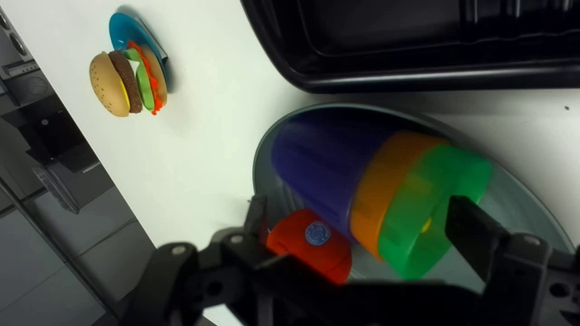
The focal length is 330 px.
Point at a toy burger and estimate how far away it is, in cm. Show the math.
Location: (129, 79)
Edge pixels: (93, 89), (162, 72)
Apparent span = √((162 − 93)² + (89 − 72)²) = 71 px
Real span ≈ 7.0 cm
Distance from the camera = focal length × real span ÷ apparent span = 330 × 7.0 ÷ 71 = 32.5 cm
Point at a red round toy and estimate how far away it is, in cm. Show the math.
Location: (308, 246)
Edge pixels: (276, 224), (351, 261)
Apparent span = √((351 − 276)² + (261 − 224)²) = 84 px
Real span ≈ 7.7 cm
Distance from the camera = focal length × real span ÷ apparent span = 330 × 7.7 ÷ 84 = 30.2 cm
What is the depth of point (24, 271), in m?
2.720
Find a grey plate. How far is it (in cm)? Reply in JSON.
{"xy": [521, 217], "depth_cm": 19.0}
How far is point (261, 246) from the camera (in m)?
0.114
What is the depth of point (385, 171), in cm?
17.7
